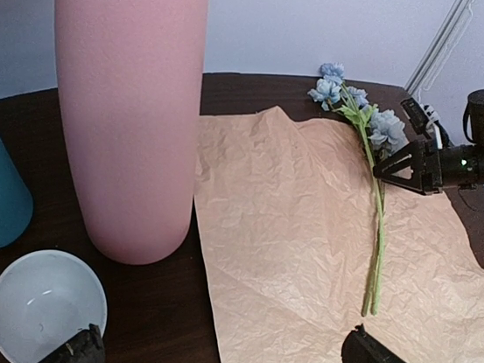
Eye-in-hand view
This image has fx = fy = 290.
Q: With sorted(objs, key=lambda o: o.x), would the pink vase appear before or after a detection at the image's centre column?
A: Before.
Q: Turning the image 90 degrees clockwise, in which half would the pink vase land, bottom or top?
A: Top.
